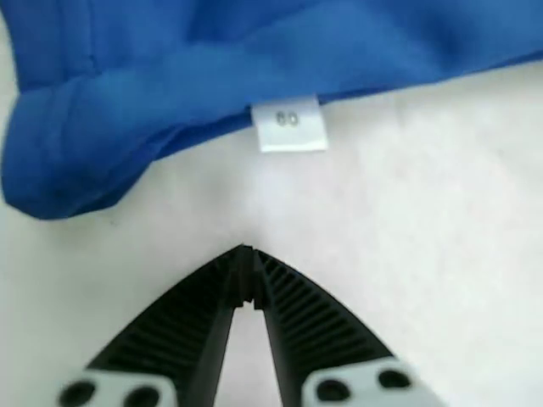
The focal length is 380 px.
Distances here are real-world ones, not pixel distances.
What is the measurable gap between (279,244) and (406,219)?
4.0 centimetres

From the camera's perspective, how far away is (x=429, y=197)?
114mm

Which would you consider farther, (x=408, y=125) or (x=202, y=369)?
(x=408, y=125)

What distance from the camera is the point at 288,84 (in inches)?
4.19

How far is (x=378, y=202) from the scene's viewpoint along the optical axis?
0.116 metres

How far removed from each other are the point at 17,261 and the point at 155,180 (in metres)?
0.060

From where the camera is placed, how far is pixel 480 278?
0.394 feet

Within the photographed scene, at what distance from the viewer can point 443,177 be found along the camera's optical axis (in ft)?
0.369

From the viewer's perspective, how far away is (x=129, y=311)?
135 mm

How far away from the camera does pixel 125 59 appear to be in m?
0.105

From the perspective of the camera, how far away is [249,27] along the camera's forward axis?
0.105 m

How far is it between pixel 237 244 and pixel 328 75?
59 mm

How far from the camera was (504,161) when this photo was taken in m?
0.110

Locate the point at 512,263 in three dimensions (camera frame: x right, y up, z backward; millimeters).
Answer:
(74, -18, -118)

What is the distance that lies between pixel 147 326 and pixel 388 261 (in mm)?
74

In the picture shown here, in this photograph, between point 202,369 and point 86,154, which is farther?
point 86,154

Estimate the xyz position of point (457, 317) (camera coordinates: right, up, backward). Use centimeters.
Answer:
(6.0, -3.7, -12.4)

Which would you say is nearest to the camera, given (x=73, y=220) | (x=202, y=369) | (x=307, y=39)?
(x=202, y=369)

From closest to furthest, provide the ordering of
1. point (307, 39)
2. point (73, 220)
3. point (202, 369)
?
point (202, 369), point (307, 39), point (73, 220)

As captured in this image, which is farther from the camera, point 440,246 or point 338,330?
point 440,246

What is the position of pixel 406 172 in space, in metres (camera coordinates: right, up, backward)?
(0.040, 0.009, -0.113)

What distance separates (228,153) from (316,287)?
1.86 inches

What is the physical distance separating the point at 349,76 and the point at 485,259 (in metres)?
0.069
